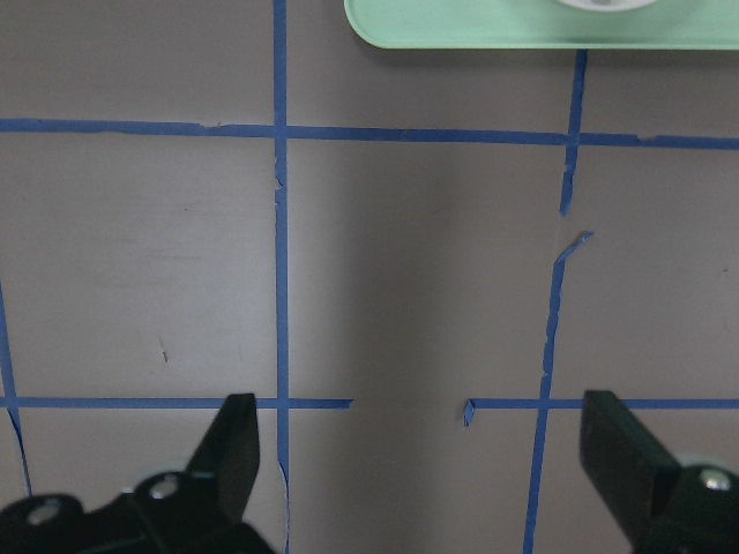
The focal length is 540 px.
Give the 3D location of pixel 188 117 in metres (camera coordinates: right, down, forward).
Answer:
(-0.150, -0.125, 0.427)

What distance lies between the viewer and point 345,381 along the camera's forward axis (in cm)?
48.7

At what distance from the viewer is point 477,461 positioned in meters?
0.512

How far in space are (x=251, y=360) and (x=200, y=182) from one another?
6.27 inches

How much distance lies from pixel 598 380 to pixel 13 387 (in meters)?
0.525

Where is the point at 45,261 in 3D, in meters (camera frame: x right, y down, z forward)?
(-0.278, -0.011, 0.450)

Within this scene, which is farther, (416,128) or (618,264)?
(618,264)

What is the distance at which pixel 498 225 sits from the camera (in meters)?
0.458

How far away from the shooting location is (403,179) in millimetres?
446

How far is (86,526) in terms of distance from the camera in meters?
0.096

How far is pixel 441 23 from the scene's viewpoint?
41.5cm

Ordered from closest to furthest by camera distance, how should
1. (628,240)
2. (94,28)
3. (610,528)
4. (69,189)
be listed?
(94,28), (69,189), (628,240), (610,528)

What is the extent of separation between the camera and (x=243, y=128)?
16.96 inches

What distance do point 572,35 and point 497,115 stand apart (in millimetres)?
82

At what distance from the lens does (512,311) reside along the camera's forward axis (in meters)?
0.477

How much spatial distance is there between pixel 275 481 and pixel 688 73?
50.3cm

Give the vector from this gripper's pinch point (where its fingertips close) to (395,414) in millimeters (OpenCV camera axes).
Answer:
(4, 91, 338)

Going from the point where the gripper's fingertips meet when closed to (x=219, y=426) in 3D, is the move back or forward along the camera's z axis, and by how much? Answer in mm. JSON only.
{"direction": "back", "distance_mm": 35}

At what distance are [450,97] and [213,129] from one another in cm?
19.1

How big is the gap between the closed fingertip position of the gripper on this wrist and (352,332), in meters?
0.320

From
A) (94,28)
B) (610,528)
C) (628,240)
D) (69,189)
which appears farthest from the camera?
(610,528)

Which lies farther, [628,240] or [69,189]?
[628,240]

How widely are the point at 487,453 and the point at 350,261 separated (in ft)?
0.740

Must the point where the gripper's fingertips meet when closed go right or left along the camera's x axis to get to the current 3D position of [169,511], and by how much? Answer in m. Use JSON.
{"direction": "left", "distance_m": 0.047}

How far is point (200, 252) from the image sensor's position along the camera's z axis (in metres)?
0.454

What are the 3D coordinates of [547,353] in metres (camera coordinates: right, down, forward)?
(0.153, 0.072, 0.488)

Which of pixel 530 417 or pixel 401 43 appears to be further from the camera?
pixel 530 417
